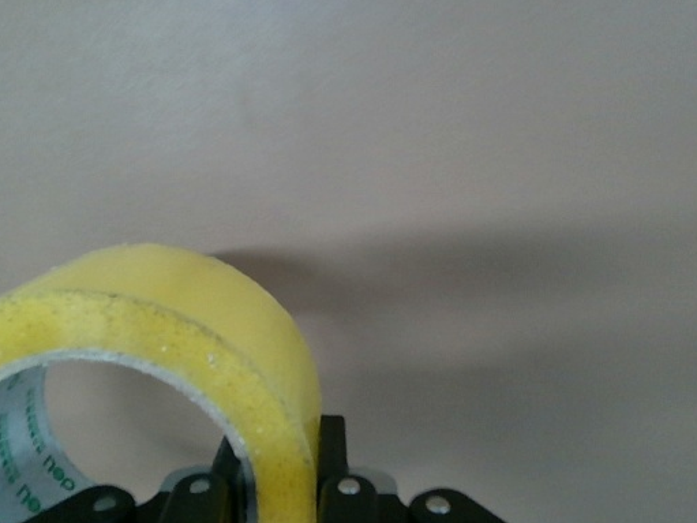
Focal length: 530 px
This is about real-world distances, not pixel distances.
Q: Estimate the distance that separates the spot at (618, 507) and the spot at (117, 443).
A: 240 millimetres.
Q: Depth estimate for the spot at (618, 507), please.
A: 253 millimetres.
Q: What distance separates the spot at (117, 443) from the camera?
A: 250 millimetres.
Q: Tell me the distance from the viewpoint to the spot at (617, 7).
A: 209 millimetres.
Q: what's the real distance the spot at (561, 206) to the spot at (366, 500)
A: 158 millimetres.
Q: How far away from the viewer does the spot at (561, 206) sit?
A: 225 millimetres.
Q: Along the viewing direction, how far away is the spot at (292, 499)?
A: 126 millimetres.
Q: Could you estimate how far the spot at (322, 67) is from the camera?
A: 214 millimetres.
